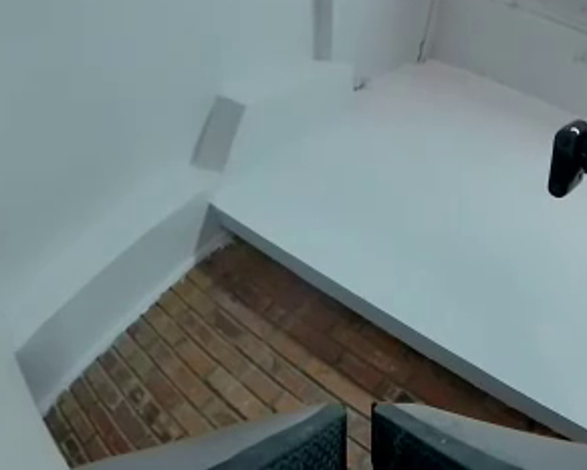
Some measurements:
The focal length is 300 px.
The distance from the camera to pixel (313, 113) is 106.4cm.
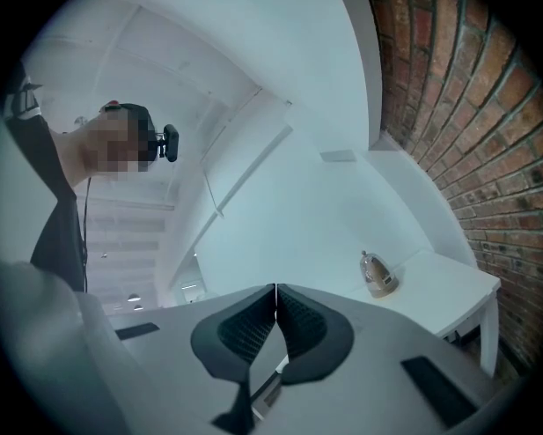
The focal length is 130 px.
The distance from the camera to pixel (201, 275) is 190.5cm.
